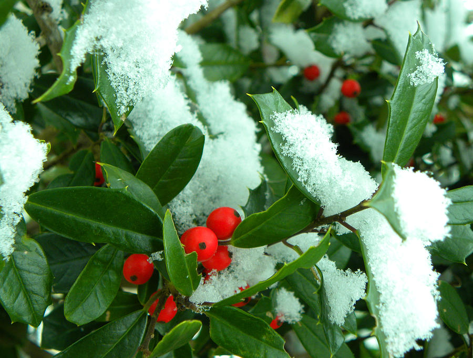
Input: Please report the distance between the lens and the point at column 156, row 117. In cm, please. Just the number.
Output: 18.7
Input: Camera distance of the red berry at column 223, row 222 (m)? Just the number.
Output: 0.164
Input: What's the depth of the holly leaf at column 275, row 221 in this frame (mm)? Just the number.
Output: 158
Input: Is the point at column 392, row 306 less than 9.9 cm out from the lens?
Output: No.
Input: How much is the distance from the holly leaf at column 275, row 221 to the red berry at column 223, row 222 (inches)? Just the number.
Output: 0.6
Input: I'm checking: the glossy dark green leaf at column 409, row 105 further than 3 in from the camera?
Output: Yes.
